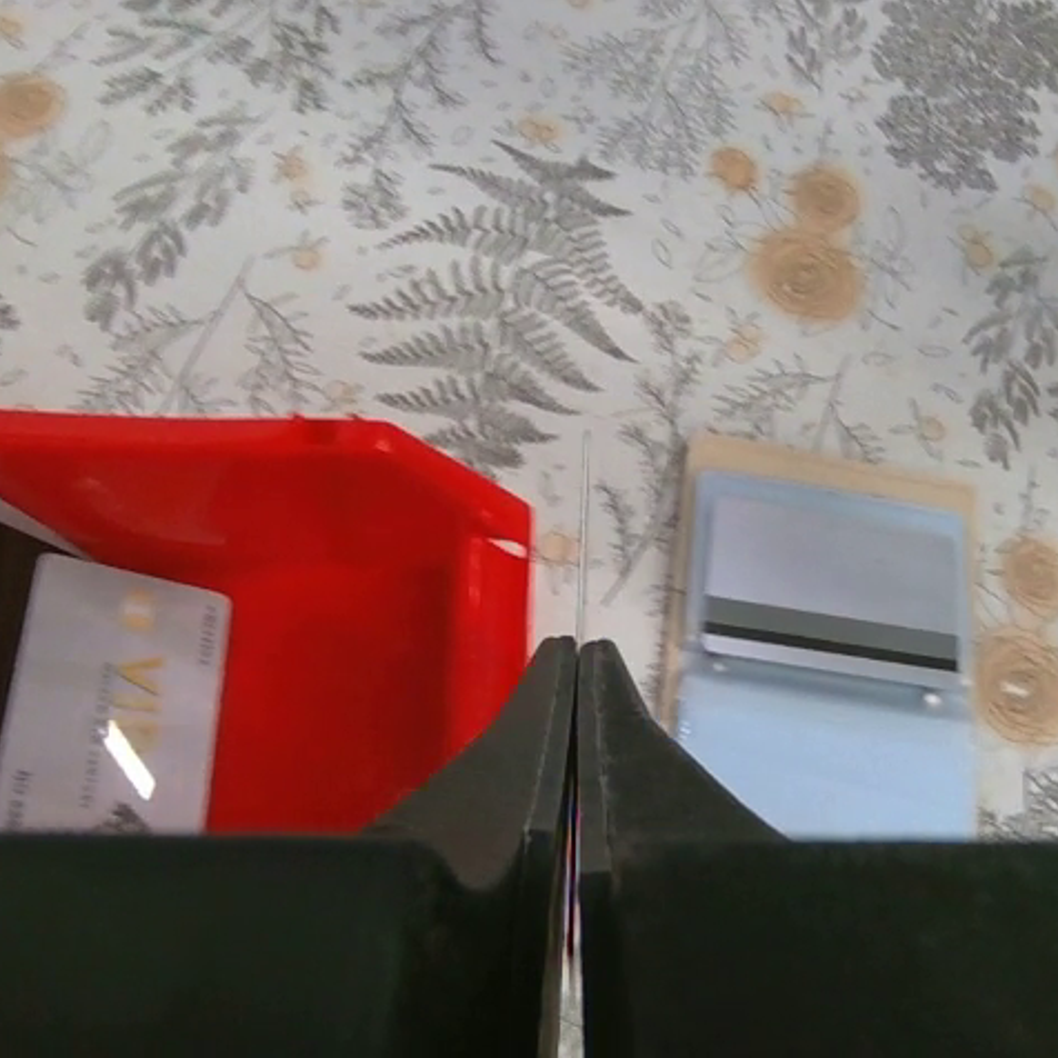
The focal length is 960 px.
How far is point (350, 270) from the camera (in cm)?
34.5
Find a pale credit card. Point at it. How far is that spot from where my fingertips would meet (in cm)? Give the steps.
Where the fingertips would meet: pixel (579, 655), depth: about 14.9 cm
Pale credit card: pixel (107, 734), depth: about 25.4 cm
Ahead = object depth - fingertip depth = 25.4 - 14.9 = 10.5 cm
Right of the fingertips: about -12.8 cm
Down from the fingertips: about 3.5 cm
Distance = sqrt(ahead^2 + right^2 + down^2) = sqrt(10.5^2 + (-12.8)^2 + 3.5^2) = 16.9 cm
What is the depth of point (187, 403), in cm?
31.7
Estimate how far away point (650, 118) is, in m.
0.393
